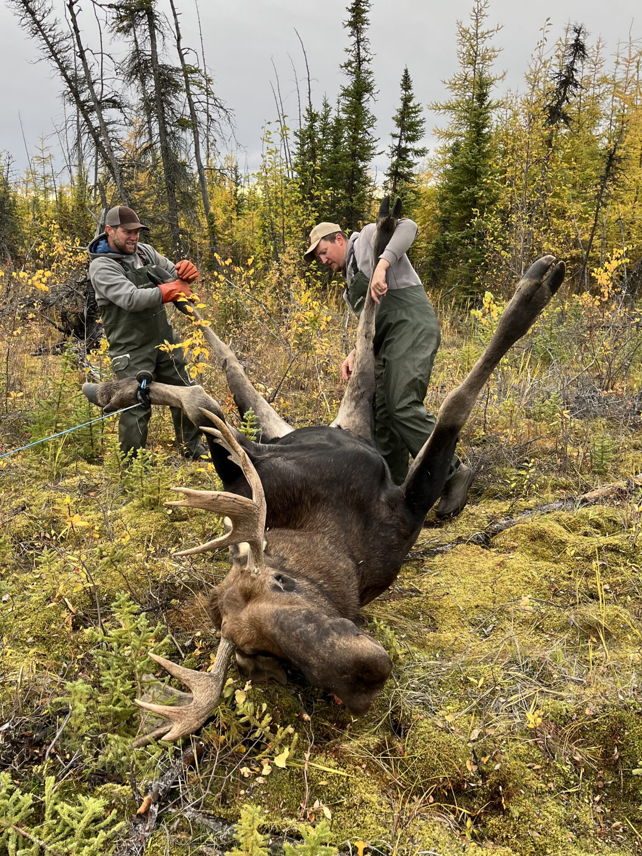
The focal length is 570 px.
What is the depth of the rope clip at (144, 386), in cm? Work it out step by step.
Edge pixels: (144, 370), (144, 406)
True size ~ 21.5 cm
Size in the image = 406 - 370 = 36 px
Depth = focal length * true size / size in the image = 570 * 21.5 / 36 = 340.4 cm
